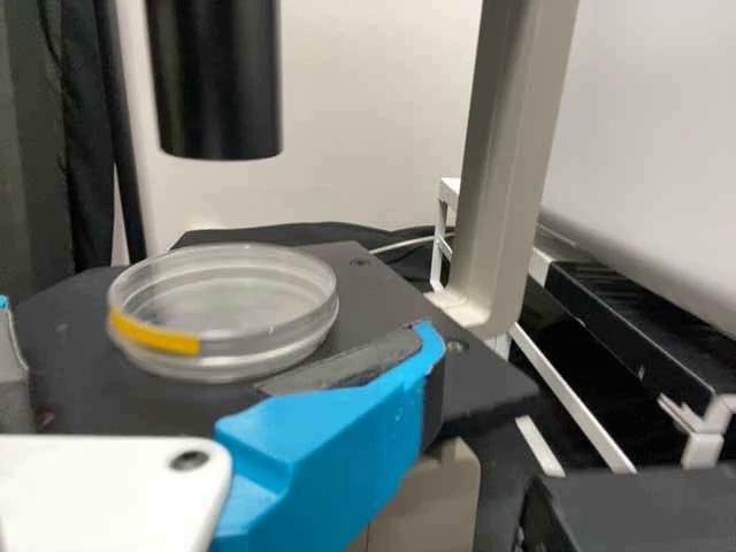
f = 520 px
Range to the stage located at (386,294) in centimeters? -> 25.6
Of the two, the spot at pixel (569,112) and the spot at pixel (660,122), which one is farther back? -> spot at pixel (569,112)
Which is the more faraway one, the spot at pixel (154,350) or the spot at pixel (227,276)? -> spot at pixel (227,276)
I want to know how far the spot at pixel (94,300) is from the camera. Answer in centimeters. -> 24.3
